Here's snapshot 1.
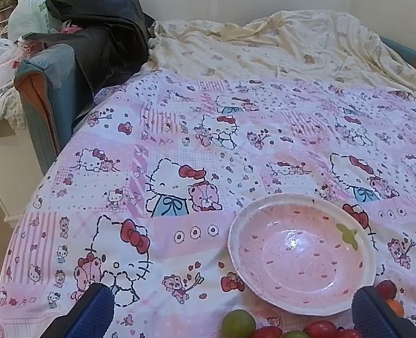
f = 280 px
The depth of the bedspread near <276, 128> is 60.1 cm.
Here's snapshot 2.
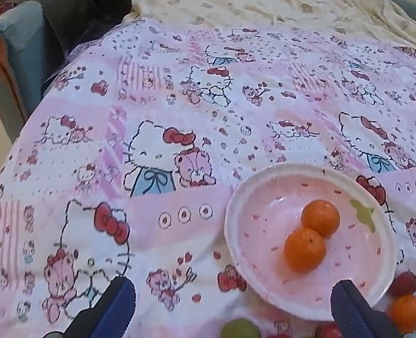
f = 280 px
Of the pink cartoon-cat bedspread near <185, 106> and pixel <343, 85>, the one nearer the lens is the pink cartoon-cat bedspread near <185, 106>.
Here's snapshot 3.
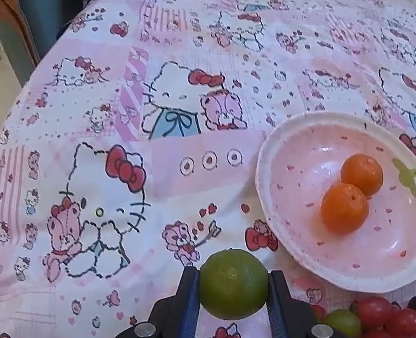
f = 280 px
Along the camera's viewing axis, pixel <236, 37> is 40.5 cm out.
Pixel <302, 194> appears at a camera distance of 25.8 cm.
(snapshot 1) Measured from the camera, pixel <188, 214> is 38.3 cm away.
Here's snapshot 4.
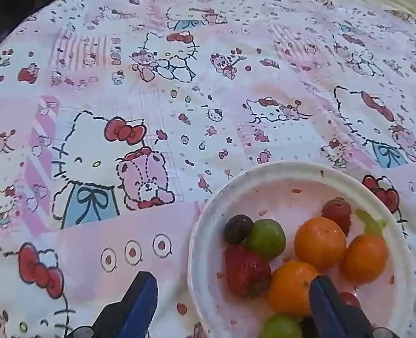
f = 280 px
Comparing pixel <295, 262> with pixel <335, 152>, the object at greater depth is pixel <335, 152>.
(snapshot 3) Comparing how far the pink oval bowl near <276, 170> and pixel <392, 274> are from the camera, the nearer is pixel <392, 274>.
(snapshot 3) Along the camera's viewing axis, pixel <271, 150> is 26.2 cm out.
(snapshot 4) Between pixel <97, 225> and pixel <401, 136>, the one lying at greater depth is pixel <401, 136>.
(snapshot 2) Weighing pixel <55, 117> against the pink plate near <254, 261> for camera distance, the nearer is the pink plate near <254, 261>.
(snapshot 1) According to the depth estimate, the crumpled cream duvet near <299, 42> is 128.3 cm from the camera.
